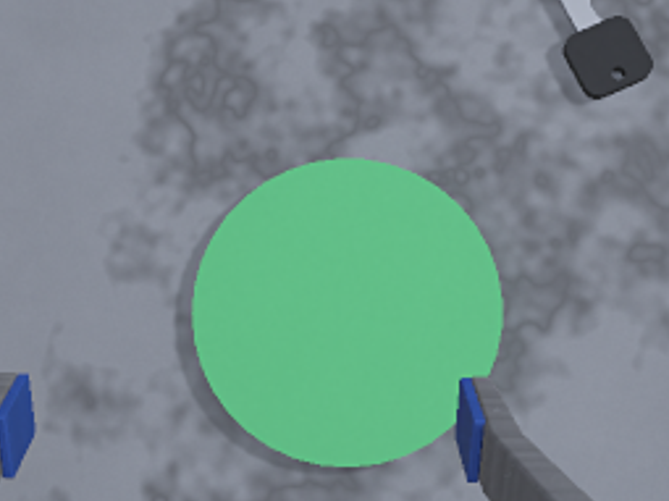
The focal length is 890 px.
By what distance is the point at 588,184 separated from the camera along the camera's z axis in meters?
0.264

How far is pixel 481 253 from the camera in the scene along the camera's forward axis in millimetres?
258

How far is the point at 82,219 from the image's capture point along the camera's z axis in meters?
0.275

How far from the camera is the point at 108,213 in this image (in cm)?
27.4

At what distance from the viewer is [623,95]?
0.268 m

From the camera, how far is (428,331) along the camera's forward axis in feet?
0.837

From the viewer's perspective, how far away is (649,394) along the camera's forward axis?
0.823 feet

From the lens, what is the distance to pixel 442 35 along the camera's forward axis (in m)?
0.277

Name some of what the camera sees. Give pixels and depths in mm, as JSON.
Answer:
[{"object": "coaster", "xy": [344, 313], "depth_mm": 258}, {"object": "key", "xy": [594, 35], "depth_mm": 269}]

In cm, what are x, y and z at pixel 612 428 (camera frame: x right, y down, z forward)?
(7.7, 4.9, 25.0)
